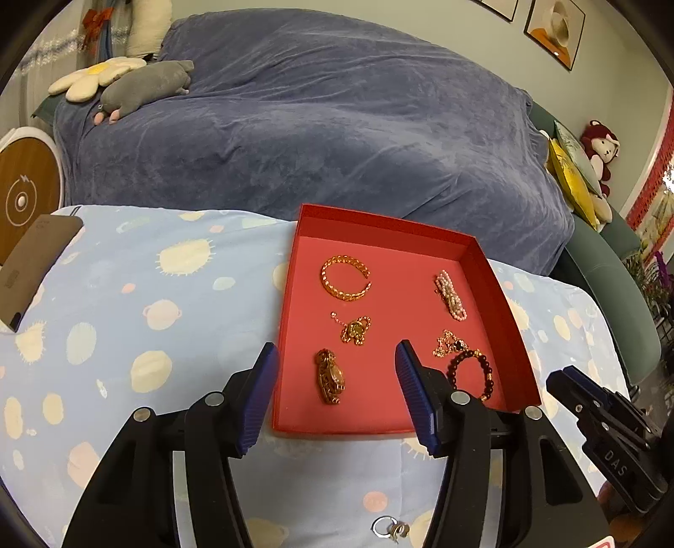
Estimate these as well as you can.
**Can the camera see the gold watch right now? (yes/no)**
yes

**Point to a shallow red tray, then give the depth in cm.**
(x=400, y=323), 27.0 cm

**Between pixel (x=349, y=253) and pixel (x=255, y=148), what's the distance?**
51.9 cm

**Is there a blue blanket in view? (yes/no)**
yes

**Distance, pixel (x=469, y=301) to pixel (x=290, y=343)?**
23.1 cm

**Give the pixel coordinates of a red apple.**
red apple not found

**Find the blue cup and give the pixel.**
not in frame

